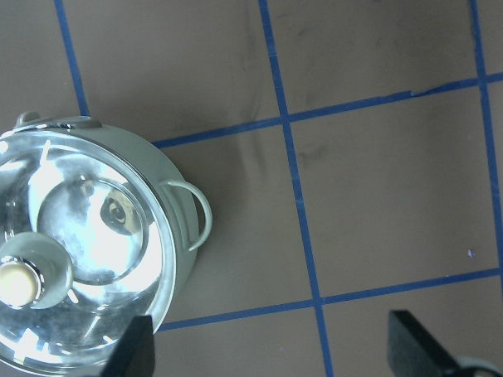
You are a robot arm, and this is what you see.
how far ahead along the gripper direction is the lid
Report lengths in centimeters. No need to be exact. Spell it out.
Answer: Twenty-seven centimetres.
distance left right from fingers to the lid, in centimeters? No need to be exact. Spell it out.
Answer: Twenty centimetres to the left.
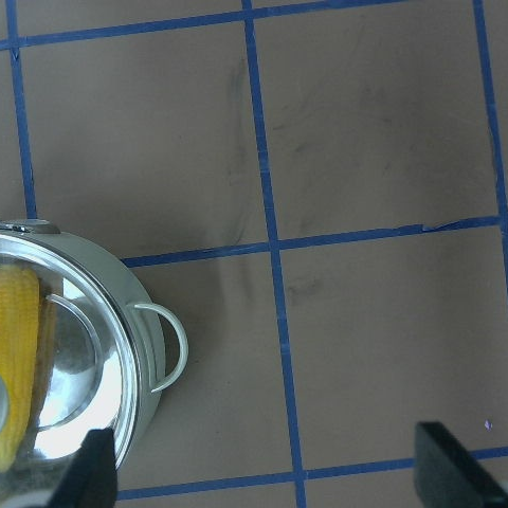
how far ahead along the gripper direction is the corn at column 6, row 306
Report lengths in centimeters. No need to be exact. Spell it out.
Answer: Twenty-five centimetres.
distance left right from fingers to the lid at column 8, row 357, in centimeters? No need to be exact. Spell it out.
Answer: Twenty centimetres to the left.
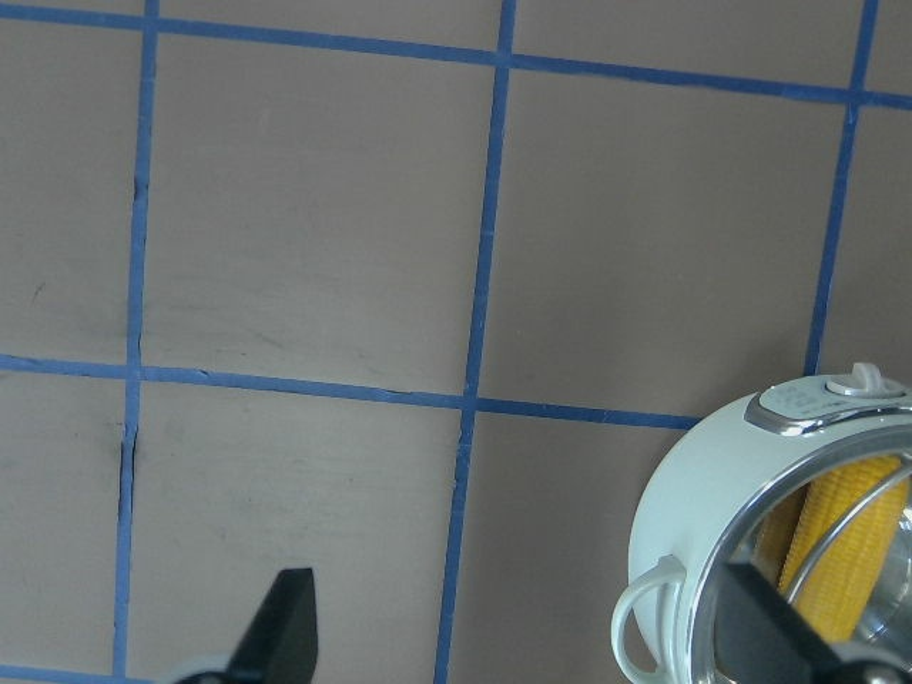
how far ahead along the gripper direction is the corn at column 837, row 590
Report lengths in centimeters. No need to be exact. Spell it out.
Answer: Twenty-two centimetres.
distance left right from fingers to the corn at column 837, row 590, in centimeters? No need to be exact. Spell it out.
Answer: Twenty-one centimetres to the right.
